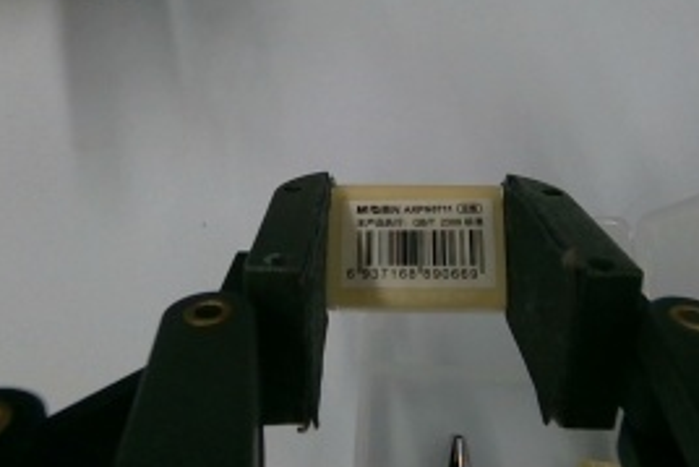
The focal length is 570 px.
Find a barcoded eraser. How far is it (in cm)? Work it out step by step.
Position in the image: (416, 259)
Edges: (416, 186), (416, 309)
Size in pixels = 309 − 186 = 123 px
Actual size ≈ 1.9 cm
Depth = focal length × actual size ÷ size in pixels = 570 × 1.9 ÷ 123 = 8.8 cm
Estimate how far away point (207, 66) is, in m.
0.205
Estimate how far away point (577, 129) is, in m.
0.190
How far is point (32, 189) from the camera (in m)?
0.187
